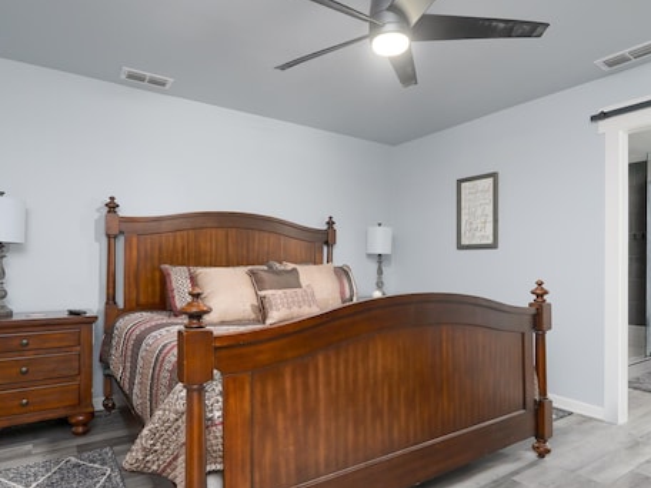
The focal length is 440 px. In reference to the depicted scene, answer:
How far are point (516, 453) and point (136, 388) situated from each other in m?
2.16

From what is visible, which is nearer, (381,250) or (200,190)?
(200,190)

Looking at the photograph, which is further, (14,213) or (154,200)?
(154,200)

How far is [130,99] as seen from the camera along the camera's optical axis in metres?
3.49

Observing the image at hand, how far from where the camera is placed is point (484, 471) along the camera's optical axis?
2308mm

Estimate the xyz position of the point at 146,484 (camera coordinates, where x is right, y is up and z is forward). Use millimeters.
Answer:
(-896, -1204, 2176)

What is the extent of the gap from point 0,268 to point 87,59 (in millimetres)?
1504

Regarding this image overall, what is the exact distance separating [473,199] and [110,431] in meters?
3.49

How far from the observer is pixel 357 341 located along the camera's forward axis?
5.96ft

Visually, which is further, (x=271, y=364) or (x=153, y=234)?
(x=153, y=234)

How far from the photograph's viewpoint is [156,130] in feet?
11.8

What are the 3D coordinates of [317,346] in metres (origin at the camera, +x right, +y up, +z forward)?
(-0.03, -0.40, 1.69)

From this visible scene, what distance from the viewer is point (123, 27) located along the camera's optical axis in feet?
8.52

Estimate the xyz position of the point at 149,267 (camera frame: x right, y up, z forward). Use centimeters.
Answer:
(-138, -19, 343)

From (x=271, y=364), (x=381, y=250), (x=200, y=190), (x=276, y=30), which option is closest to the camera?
(x=271, y=364)

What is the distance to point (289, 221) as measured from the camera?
4204 mm

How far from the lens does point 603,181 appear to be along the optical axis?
3155mm

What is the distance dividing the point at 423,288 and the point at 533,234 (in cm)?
133

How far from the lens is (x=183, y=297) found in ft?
10.2

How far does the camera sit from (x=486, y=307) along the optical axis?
2.28 m

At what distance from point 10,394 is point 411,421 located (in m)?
2.35

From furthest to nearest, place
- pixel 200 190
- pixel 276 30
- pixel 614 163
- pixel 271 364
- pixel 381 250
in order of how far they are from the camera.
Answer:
1. pixel 381 250
2. pixel 200 190
3. pixel 614 163
4. pixel 276 30
5. pixel 271 364

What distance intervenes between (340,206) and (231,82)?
5.81 feet
